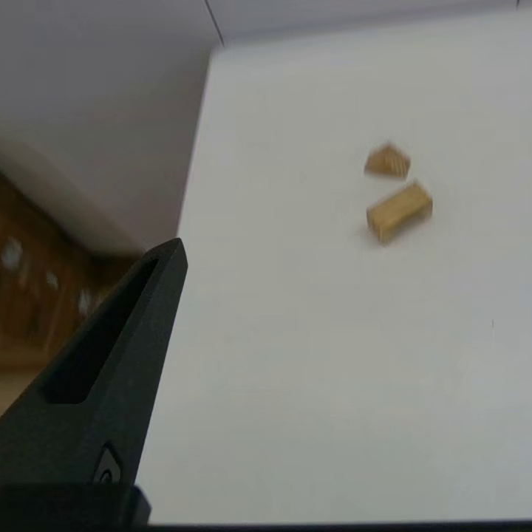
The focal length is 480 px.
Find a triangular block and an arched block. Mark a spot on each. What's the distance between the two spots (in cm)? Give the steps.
Triangular block: at (389, 160), depth ≈ 51.1 cm
Arched block: at (399, 211), depth ≈ 45.8 cm
Offset across the image ≈ 6.2 cm
Depth offset = 51.1 - 45.8 = 5.3 cm
Distance = √(offset across the image² + depth offset²) = √(6.2² + 5.3²) = 8.2 cm
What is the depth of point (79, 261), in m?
1.30
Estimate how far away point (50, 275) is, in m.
1.18
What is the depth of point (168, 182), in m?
0.97
